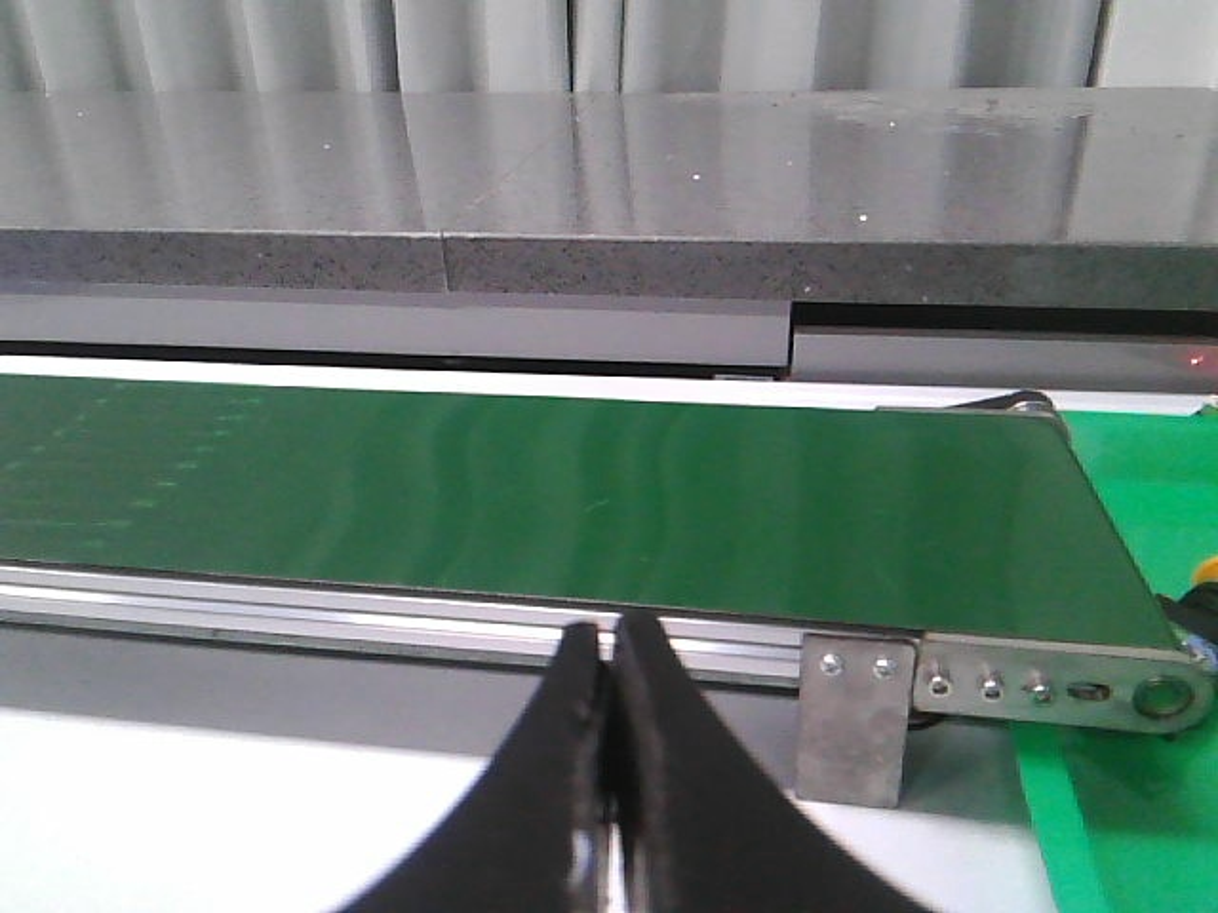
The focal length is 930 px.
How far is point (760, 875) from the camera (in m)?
0.064
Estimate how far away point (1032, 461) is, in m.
0.377
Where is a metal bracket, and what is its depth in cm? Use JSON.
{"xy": [857, 676], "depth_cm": 29.3}
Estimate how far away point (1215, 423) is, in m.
0.481
